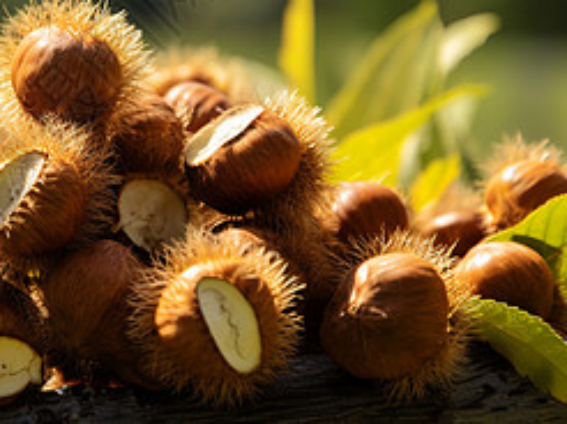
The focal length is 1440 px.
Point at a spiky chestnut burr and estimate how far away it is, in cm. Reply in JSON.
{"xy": [215, 319], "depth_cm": 31.4}
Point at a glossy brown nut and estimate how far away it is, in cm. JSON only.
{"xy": [388, 316], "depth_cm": 32.0}
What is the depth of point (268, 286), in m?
0.316
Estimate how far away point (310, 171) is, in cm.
34.6
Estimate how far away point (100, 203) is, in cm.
33.5
